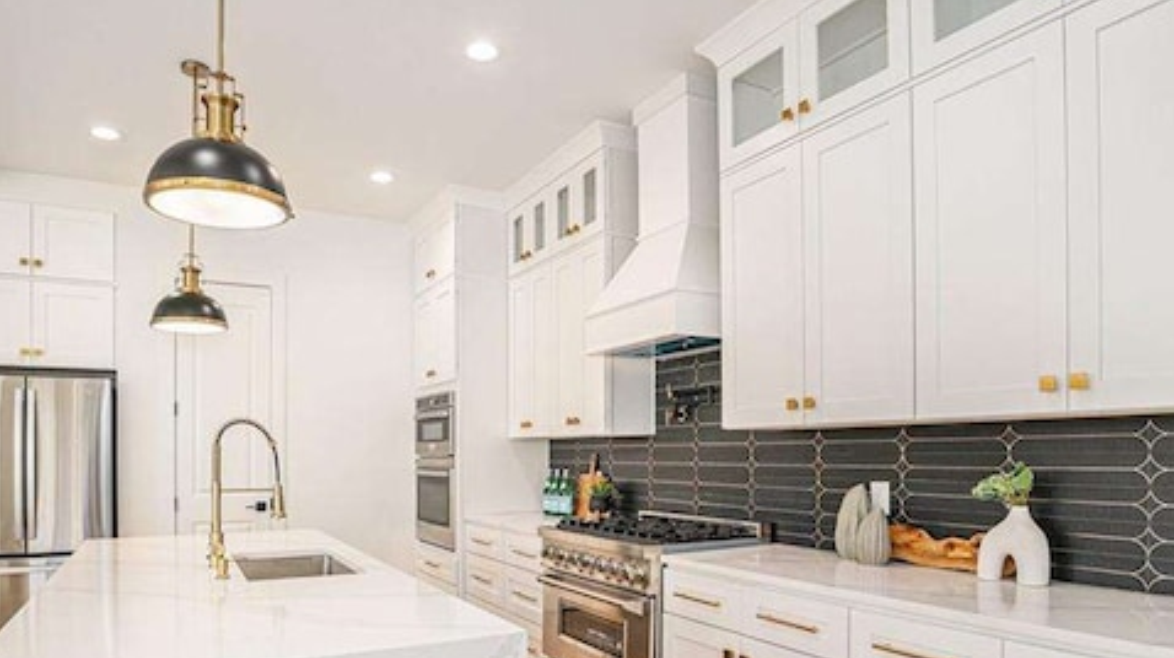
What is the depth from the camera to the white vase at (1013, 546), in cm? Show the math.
Opposite edges: (1020, 504), (1020, 585)
Actual span across the line of sight ≈ 23.5 cm
Span in pixels = 585 − 504 = 81 px
Focal length ≈ 770 px
Depth = focal length × actual span ÷ span in pixels = 770 × 23.5 ÷ 81 = 223.4 cm
